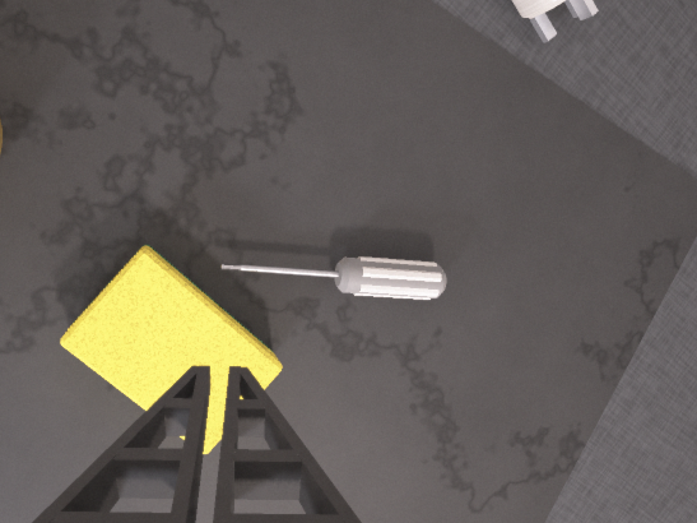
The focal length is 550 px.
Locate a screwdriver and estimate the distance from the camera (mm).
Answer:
[371,276], 281 mm

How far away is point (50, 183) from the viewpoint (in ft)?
0.801

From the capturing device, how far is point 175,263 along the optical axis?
267mm

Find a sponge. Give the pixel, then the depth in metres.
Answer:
(165, 337), 0.244 metres

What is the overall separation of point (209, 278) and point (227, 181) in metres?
0.050

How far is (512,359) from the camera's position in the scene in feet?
1.101

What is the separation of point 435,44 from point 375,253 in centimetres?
11.4

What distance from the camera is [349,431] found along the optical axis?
0.309 m

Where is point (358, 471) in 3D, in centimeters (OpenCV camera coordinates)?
(0.5, 11.8, 31.3)

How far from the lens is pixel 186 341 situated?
24.8cm

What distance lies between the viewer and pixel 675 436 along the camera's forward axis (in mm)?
381

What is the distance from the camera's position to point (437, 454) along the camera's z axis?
1.076ft

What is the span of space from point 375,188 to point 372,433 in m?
0.136

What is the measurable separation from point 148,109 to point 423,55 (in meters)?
0.145

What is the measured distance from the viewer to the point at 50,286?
0.250 metres

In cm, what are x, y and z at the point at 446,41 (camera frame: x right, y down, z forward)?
(5.1, -11.6, 29.9)
